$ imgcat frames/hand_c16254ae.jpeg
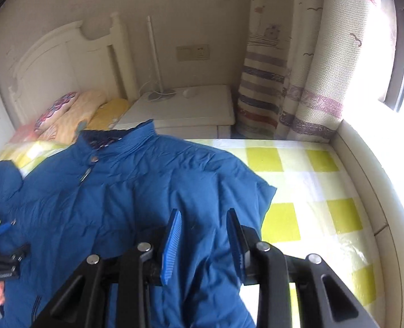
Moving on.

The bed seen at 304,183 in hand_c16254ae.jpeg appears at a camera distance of 9.1 inches.
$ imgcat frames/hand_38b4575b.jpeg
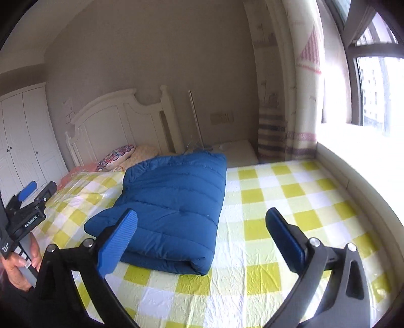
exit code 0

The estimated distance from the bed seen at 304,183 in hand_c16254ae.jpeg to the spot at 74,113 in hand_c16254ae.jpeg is 41.4 inches.
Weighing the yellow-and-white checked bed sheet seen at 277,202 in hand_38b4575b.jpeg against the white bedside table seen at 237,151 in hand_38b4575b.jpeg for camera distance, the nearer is the yellow-and-white checked bed sheet.
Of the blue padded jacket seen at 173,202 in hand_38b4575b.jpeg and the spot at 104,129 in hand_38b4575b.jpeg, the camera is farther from the spot at 104,129 in hand_38b4575b.jpeg.
